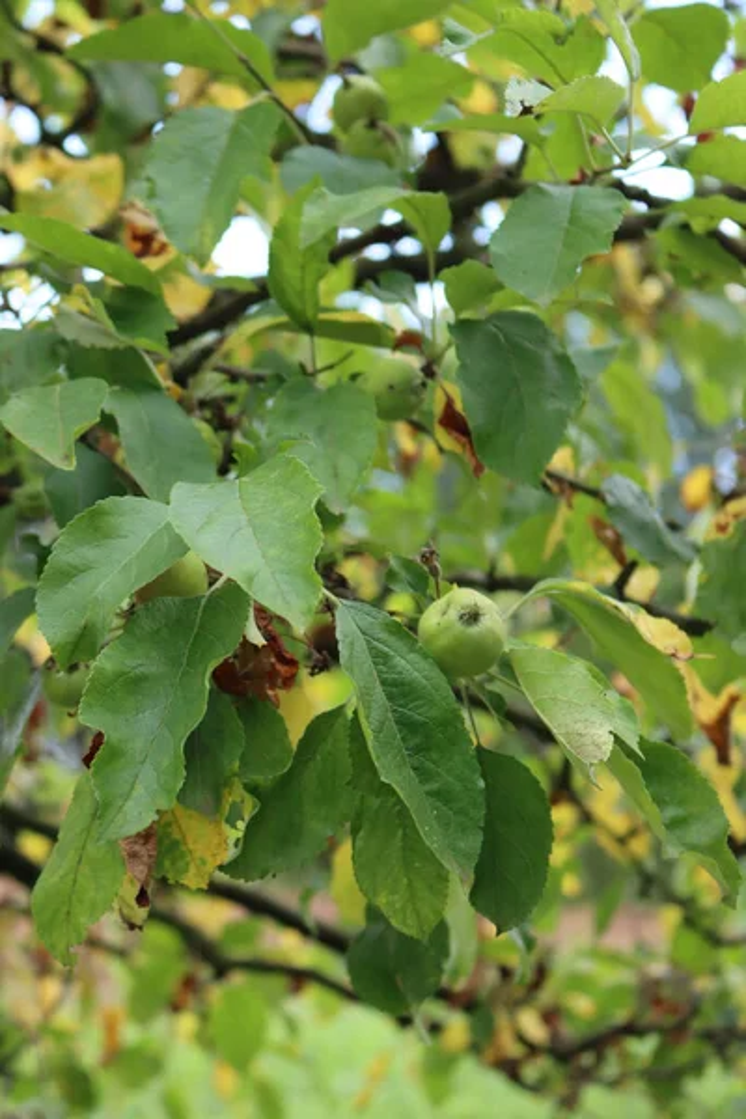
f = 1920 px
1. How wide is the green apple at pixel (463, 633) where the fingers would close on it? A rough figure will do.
3 centimetres
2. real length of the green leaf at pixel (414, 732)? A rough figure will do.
9 centimetres
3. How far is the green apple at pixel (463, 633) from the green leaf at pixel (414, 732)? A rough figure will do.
4 centimetres
